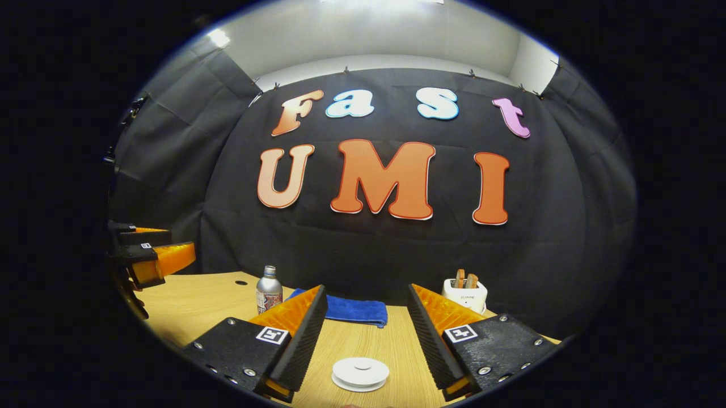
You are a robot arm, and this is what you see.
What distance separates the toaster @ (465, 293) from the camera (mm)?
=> That's 361 mm.
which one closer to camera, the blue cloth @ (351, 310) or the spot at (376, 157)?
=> Should be the blue cloth @ (351, 310).
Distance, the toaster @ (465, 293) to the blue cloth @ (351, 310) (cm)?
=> The distance is about 37.0 cm.
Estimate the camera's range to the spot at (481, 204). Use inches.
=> The camera is 21.2 in from the spot at (481, 204).
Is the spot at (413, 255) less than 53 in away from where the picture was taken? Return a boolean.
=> true
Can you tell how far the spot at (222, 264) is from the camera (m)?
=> Roughly 0.652 m.
